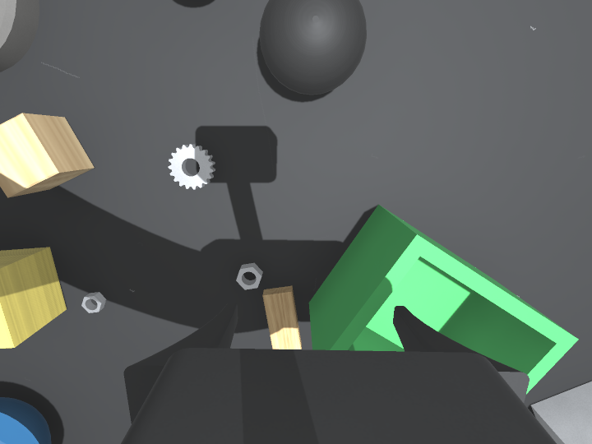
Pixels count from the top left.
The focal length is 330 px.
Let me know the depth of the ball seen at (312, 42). The camera is 15.3 cm from the ball seen at (312, 42).
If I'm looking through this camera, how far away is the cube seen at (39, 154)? It's about 18.5 cm away.
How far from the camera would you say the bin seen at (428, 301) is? Maybe 24.2 cm.
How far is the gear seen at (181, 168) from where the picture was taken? The gear seen at (181, 168) sits about 21.5 cm away.
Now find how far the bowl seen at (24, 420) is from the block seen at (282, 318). Estimated: 20.2 cm.
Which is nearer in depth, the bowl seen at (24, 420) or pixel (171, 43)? Pixel (171, 43) sits closer.
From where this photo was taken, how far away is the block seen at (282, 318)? Maybe 23.6 cm.
